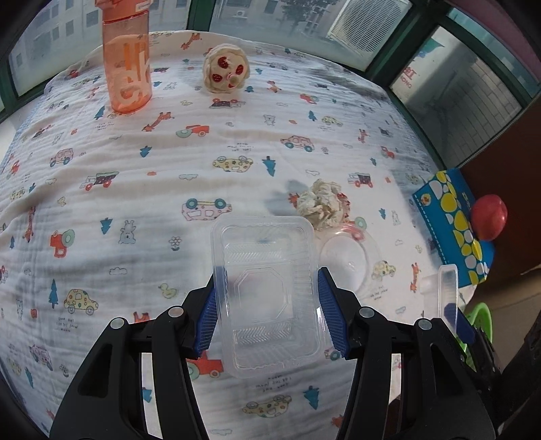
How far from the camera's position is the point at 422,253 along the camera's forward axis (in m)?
0.30

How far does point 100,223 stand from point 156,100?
0.719ft

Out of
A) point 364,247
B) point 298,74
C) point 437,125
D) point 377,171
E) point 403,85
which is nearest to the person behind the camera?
point 364,247

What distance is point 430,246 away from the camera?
0.31m

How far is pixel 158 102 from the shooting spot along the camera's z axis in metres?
0.26

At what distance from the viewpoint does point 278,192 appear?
0.26m

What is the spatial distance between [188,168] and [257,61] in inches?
14.28

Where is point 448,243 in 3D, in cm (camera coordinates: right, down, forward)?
(33.0, 4.6, 28.4)

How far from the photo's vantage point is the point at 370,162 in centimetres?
34.7

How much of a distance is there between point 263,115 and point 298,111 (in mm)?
78

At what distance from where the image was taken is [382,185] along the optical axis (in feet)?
1.08

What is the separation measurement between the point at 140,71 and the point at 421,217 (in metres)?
0.54

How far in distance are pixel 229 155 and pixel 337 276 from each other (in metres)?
0.20

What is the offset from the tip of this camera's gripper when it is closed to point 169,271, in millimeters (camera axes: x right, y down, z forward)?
(-99, 17, 51)

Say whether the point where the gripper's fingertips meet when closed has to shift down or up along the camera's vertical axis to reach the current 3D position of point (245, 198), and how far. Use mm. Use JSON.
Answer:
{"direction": "up", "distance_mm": 58}

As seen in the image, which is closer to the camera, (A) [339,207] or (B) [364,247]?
(A) [339,207]

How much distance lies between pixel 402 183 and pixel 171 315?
0.43m

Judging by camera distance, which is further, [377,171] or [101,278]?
[377,171]

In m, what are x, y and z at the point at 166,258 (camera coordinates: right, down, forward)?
(-0.105, 0.039, 0.186)

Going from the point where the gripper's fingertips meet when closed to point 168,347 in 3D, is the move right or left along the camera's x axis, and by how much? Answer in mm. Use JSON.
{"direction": "left", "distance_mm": 34}

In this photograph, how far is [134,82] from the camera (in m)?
0.20

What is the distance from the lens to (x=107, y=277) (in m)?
0.16

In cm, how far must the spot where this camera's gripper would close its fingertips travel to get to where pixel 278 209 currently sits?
12.5

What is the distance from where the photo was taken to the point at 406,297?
24.8 centimetres

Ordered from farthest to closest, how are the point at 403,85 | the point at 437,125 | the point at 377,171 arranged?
the point at 437,125
the point at 403,85
the point at 377,171

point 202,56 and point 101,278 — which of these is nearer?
point 101,278

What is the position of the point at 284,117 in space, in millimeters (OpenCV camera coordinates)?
(21, -171, 324)
